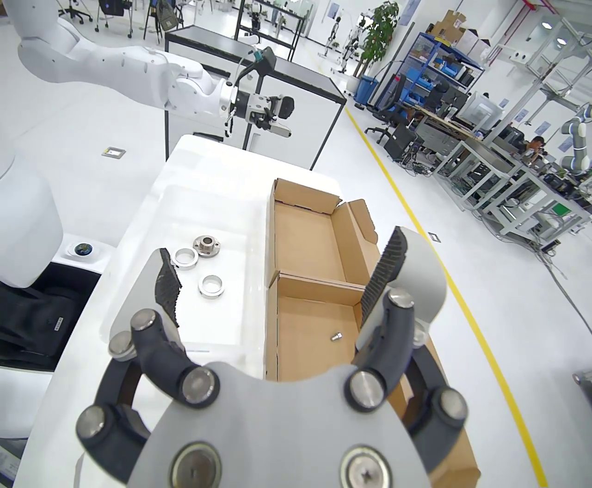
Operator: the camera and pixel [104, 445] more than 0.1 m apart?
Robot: No
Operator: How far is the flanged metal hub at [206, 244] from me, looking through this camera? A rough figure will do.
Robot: Roughly 0.5 m from the viewpoint.
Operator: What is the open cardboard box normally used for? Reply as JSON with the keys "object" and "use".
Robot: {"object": "cardboard box", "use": "storing, packing or carrying items"}
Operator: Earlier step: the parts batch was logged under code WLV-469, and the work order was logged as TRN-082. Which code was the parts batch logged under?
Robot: The parts batch was logged under code WLV-469.
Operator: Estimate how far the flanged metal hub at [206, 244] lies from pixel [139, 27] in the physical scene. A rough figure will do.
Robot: 5.5 m
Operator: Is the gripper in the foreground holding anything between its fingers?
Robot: No, its fingers are open and there is nothing held between them.
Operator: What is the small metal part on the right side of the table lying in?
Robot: It is lying in the nearer compartment of the open cardboard box.
